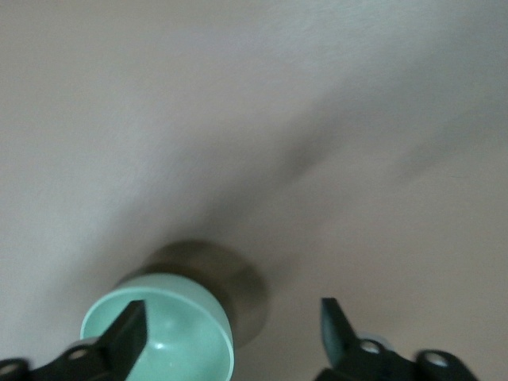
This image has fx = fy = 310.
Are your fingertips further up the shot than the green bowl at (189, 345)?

Yes

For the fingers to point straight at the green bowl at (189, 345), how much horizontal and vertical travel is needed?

Left: 54 mm, then down: 108 mm

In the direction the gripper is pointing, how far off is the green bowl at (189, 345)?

128 mm

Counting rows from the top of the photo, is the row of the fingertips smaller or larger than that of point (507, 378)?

Smaller

